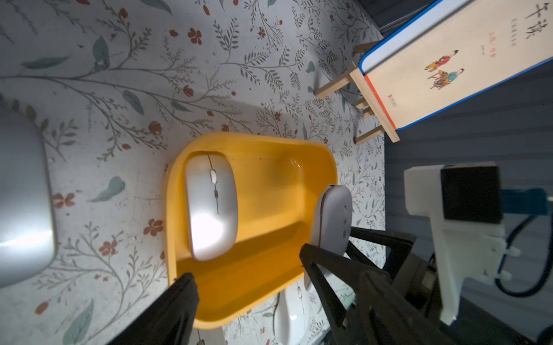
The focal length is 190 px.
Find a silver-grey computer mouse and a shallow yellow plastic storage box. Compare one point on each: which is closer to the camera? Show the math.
Silver-grey computer mouse: at (212, 201), depth ~ 20.2 cm
Shallow yellow plastic storage box: at (285, 170), depth ~ 30.8 cm
Compare the depths: 20.2 < 30.8
Closer to the camera: silver-grey computer mouse
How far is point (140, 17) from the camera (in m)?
0.183
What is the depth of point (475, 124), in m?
0.509
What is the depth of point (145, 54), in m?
0.186
